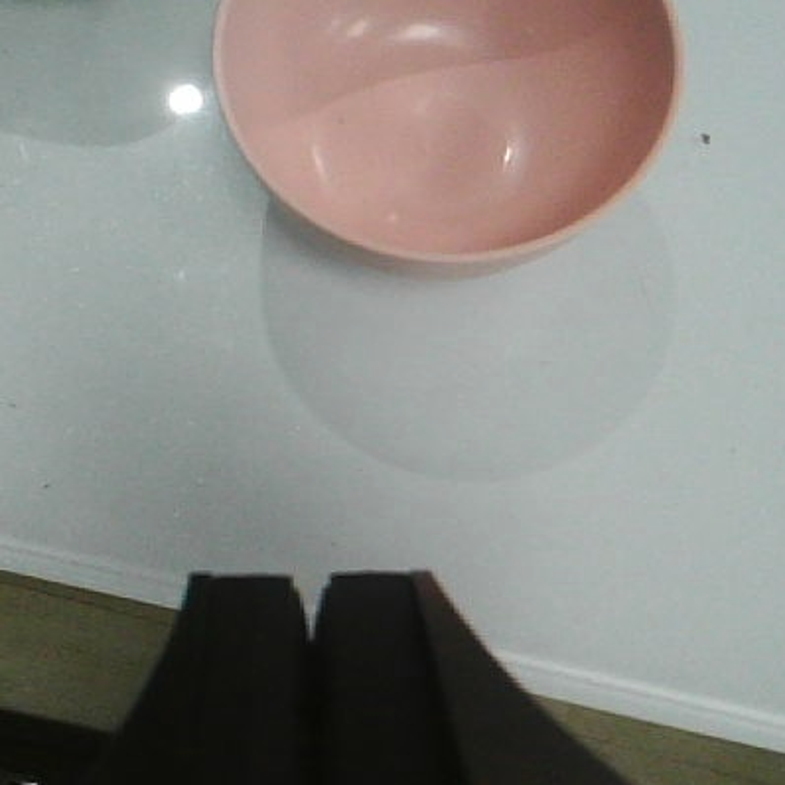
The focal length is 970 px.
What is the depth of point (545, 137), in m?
0.322
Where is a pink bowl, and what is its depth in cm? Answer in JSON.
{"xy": [450, 97], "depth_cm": 32.5}
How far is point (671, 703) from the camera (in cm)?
28.2
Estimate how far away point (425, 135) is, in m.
0.324
